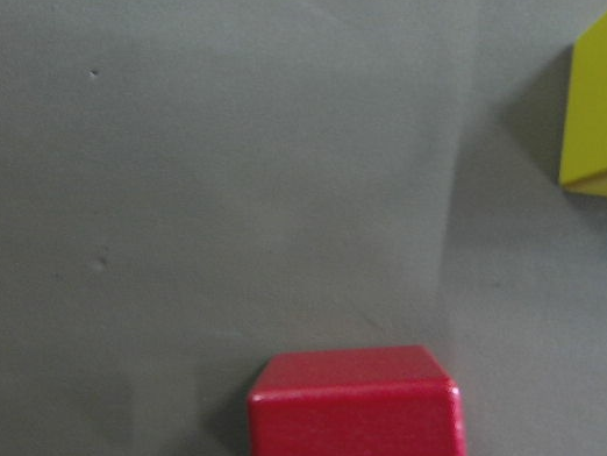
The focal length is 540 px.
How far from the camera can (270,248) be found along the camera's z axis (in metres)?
0.179

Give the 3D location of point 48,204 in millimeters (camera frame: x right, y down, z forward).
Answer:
(-88, -8, 184)

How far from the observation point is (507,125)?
175mm

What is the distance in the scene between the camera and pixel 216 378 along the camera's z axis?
0.178 meters

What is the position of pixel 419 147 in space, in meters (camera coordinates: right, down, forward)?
(0.038, -0.026, 0.177)

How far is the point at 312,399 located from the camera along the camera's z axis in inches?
4.98

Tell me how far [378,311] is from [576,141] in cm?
7.8

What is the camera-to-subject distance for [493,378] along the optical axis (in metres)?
0.173

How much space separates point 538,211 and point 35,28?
0.594ft

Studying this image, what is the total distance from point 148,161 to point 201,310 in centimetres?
5.4

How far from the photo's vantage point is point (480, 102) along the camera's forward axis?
0.176m

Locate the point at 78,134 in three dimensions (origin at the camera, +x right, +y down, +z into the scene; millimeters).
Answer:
(-77, -32, 184)

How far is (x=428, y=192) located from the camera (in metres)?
0.176

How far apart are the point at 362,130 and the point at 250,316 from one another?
0.234 ft

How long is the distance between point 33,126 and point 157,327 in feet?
0.270

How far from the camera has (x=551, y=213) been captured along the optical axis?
17.3 cm

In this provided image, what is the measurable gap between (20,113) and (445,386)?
0.164 m

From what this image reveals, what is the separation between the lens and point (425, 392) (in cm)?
12.4
